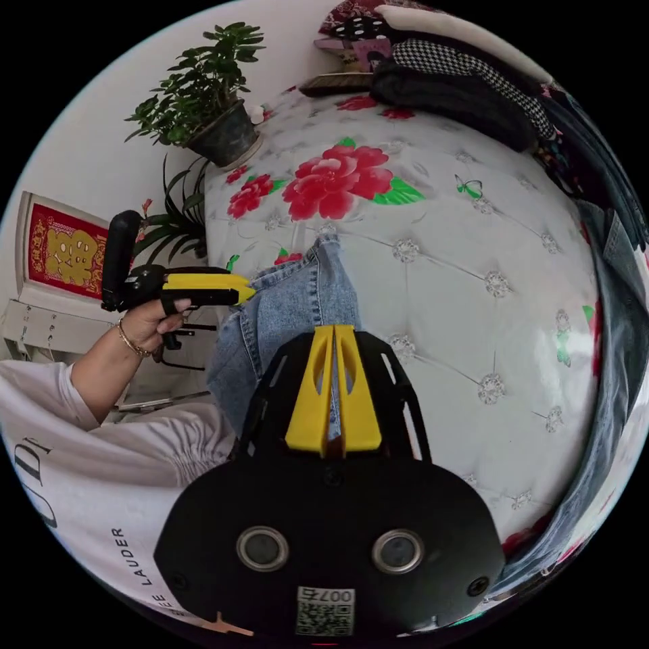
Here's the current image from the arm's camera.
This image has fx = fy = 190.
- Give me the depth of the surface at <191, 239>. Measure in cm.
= 87.2
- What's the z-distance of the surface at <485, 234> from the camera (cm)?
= 19.8
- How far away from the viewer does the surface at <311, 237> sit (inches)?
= 11.8
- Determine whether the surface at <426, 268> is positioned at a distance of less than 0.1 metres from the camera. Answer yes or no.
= No.
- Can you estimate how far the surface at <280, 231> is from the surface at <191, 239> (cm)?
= 95.3
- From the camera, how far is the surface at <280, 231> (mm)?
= 329
